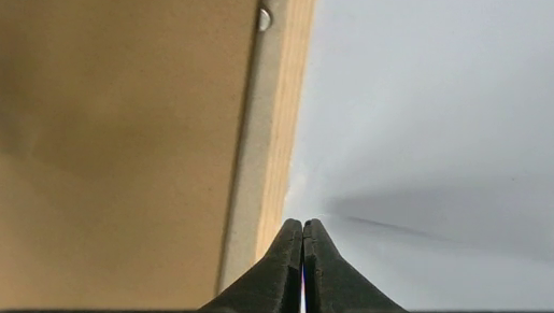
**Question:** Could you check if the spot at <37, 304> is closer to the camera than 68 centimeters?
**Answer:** Yes

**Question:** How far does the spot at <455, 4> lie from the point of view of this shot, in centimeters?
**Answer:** 13.7 centimeters

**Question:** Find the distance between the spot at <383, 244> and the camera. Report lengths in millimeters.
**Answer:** 170 millimeters

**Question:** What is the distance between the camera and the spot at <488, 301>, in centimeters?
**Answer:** 15.7 centimeters

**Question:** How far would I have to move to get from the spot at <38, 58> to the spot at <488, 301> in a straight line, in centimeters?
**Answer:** 22.2 centimeters

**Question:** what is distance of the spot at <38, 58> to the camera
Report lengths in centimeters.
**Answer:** 22.8 centimeters

